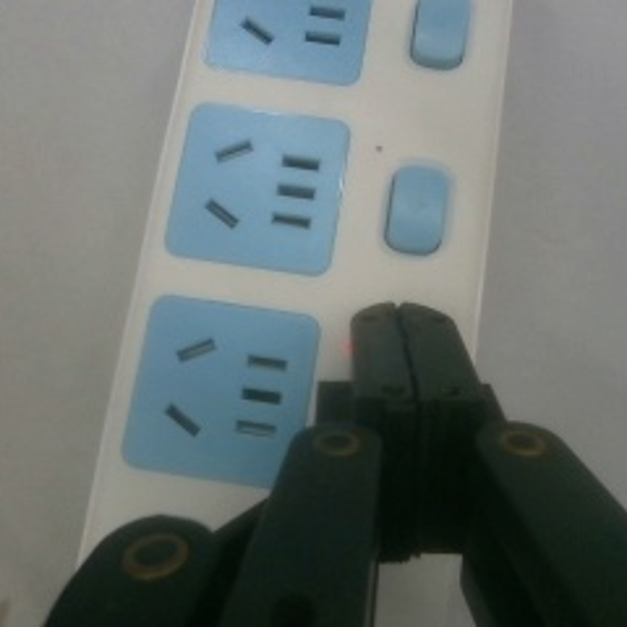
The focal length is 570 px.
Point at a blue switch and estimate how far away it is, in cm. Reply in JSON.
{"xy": [416, 212], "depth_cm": 11.6}
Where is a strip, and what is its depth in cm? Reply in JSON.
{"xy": [189, 158], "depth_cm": 11.9}
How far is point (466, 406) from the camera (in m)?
0.08
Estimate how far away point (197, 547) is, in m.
0.06
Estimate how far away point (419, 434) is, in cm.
7.7
